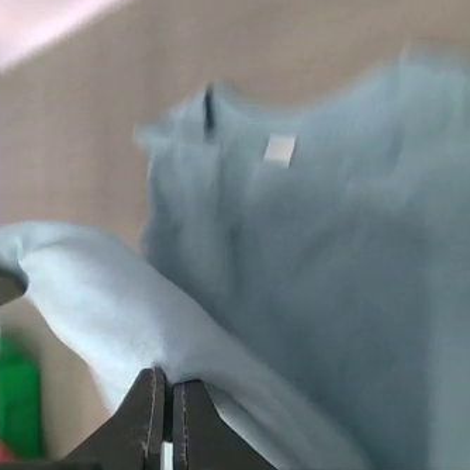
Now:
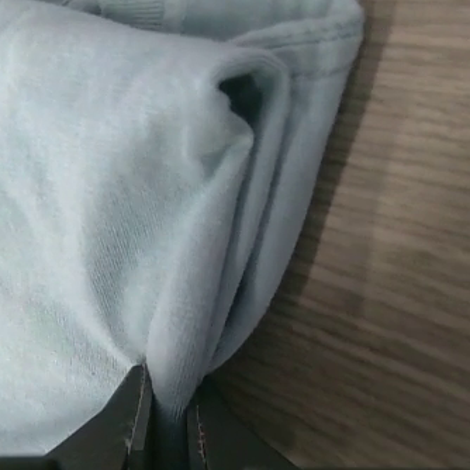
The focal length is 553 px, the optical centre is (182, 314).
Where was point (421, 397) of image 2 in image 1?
out of view
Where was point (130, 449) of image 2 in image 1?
on the gripper
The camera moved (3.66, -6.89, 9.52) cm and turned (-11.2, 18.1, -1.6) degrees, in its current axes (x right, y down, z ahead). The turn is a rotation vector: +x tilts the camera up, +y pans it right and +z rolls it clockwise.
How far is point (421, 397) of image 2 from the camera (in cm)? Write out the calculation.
In image 1: out of view, so can't triangulate
Estimated depth ≈ 11.3 cm
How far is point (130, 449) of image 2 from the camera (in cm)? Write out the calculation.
In image 1: it moves with the camera, so can't triangulate
Estimated depth ≈ 9.0 cm
